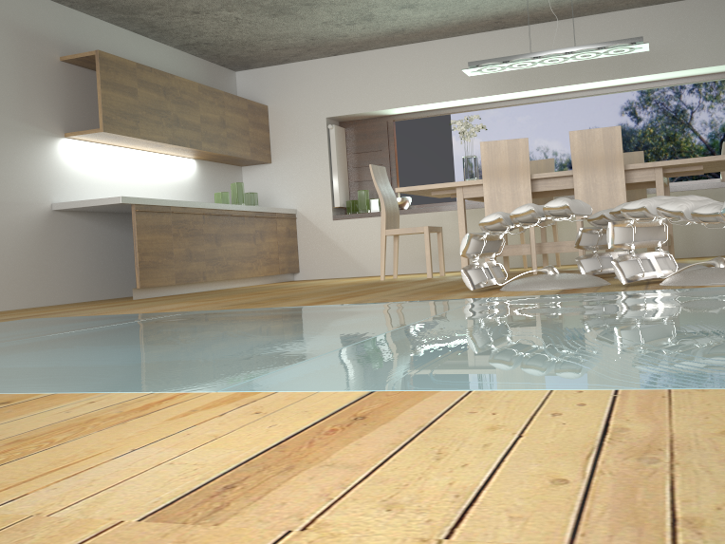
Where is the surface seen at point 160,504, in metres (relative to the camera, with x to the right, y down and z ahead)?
(-0.19, 0.22, 0.79)

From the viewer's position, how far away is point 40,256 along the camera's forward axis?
6.41 m

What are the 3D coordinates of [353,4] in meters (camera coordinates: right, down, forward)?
(-0.08, -2.37, 7.36)

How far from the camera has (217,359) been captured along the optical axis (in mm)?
1971

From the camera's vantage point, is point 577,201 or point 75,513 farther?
point 577,201

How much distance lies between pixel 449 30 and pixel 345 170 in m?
1.98

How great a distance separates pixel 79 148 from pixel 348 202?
3.30 meters

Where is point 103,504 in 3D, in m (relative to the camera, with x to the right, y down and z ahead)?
(-0.24, 0.22, 0.80)

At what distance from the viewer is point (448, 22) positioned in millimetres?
8172

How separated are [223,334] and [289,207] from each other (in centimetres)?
687

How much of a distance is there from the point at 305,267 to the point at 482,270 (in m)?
5.32

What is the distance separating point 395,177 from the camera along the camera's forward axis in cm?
945

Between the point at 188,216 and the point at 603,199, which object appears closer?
the point at 603,199

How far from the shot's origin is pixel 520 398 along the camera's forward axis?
122cm

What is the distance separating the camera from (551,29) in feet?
27.7

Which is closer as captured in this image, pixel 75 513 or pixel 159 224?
pixel 75 513

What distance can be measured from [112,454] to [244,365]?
2.66 ft

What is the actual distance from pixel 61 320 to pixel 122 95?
3230 mm

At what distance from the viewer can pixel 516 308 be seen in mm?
2987

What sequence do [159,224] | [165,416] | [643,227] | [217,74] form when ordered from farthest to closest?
[217,74], [159,224], [643,227], [165,416]

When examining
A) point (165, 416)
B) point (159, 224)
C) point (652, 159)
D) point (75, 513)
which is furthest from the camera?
point (652, 159)

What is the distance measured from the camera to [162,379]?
168cm

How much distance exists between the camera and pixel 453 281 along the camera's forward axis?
5.97 m
